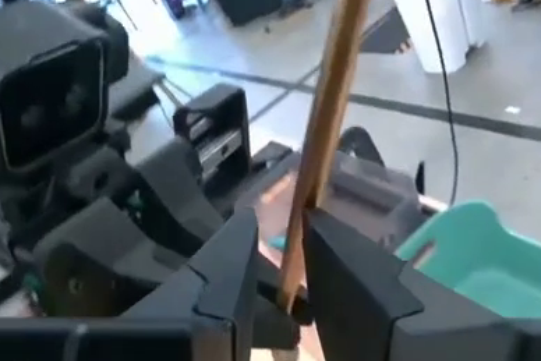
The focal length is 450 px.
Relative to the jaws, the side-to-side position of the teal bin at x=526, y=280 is 230 millimeters right.
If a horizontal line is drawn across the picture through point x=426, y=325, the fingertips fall above it.
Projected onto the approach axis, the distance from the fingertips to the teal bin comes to 219 millimeters.
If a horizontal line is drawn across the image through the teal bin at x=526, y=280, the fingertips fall above it.
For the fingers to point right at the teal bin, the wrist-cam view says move down.
